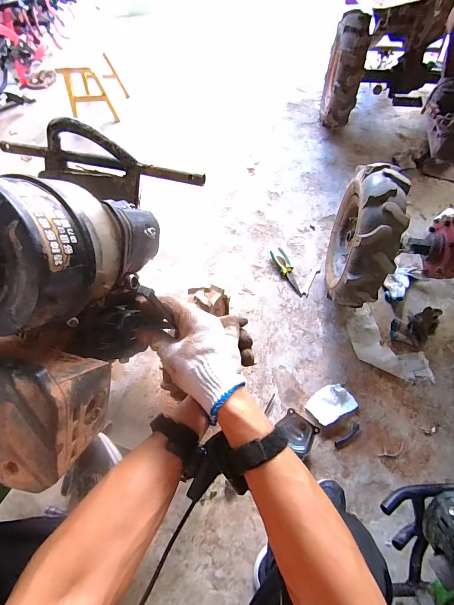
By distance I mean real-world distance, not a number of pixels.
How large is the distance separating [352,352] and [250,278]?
463 millimetres

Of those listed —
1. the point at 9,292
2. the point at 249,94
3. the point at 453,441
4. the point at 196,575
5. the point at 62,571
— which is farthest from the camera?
the point at 249,94

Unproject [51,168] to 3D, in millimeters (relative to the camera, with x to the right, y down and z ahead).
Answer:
(-334, -255, 581)

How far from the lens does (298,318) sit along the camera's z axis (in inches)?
44.97

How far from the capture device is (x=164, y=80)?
1.917 m

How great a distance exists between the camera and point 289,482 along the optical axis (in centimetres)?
31.3

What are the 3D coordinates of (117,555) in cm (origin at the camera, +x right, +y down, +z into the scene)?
(-11.0, 25.4, 30.6)

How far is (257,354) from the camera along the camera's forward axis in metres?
1.051

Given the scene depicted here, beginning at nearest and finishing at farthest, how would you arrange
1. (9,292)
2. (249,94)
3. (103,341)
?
(9,292) < (103,341) < (249,94)

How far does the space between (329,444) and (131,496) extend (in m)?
0.774

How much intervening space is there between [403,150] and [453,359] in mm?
1021

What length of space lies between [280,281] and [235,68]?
170.4cm

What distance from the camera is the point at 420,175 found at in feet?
5.075

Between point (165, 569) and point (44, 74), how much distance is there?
100.12 inches

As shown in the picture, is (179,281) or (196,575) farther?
(179,281)

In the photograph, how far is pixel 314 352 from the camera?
3.547 ft

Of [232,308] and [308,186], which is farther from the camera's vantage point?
[308,186]

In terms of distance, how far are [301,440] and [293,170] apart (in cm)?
119.4

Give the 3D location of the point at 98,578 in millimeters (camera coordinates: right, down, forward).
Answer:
(-122, 262, 289)

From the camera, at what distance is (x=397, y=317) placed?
114.5 cm

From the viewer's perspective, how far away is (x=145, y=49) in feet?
7.112

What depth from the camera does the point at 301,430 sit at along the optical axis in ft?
3.020

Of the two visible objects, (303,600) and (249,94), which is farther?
(249,94)
